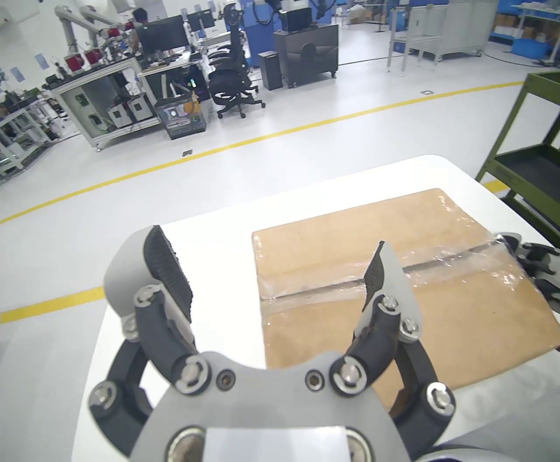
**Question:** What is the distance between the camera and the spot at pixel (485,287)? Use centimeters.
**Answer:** Depth: 22.4 centimeters.

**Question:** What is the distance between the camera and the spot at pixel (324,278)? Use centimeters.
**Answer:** Depth: 26.5 centimeters.

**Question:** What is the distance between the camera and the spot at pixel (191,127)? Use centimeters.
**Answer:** Depth: 259.6 centimeters.

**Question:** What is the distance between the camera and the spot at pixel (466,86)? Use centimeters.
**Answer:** Depth: 231.2 centimeters.

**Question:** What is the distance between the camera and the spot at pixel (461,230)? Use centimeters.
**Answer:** Depth: 26.7 centimeters.

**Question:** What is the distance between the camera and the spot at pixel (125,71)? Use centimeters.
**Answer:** Depth: 285.4 centimeters.

